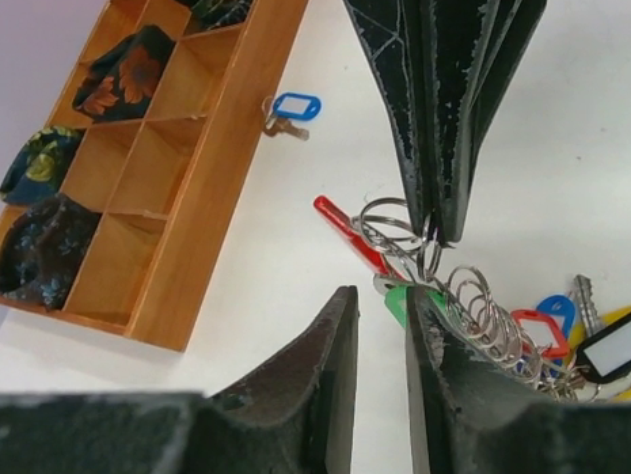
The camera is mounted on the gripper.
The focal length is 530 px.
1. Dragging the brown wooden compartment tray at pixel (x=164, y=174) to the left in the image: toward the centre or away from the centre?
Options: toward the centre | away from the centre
away from the centre
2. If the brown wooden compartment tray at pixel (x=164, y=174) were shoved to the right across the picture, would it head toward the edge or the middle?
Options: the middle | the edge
the middle
